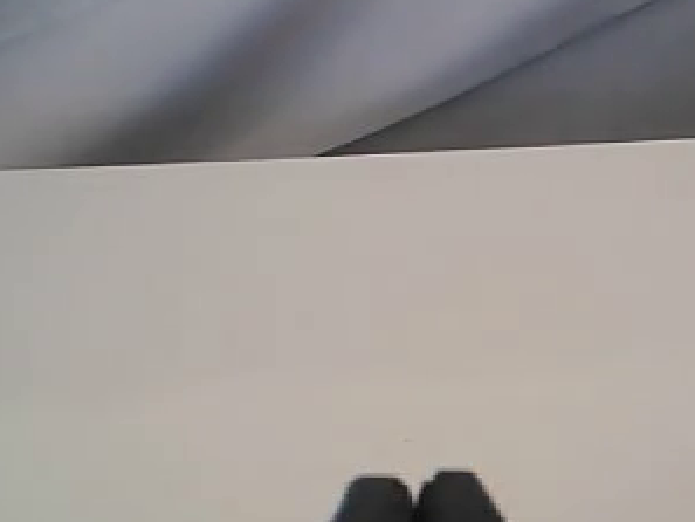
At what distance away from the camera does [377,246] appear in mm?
581

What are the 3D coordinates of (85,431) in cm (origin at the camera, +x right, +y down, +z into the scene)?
(-10.5, 6.9, 46.6)

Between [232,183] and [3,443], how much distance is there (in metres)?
0.240

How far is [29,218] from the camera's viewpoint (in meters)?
0.642

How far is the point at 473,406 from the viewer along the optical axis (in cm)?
45.8

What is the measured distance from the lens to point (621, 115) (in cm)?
95.4

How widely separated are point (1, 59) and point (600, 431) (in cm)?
66.2

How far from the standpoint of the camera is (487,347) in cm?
49.3

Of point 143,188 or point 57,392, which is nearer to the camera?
point 57,392

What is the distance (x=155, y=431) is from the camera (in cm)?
46.2

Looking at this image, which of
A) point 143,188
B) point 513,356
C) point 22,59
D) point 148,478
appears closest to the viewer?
point 148,478

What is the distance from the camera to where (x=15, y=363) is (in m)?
0.513

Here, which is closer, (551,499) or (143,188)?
(551,499)

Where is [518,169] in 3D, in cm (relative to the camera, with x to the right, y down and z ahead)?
(9.7, -5.2, 65.1)

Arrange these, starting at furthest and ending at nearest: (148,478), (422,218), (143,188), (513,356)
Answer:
(143,188) → (422,218) → (513,356) → (148,478)

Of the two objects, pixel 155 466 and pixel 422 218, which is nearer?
pixel 155 466

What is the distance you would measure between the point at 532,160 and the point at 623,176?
55 millimetres

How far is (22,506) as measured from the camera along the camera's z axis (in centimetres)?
42.9

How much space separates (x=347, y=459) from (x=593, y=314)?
0.469 feet

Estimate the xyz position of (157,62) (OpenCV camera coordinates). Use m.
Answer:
(-0.150, -0.158, 0.933)

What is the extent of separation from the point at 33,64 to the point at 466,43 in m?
0.344

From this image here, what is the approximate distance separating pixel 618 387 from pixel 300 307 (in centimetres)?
15.5

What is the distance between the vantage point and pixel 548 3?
901 mm
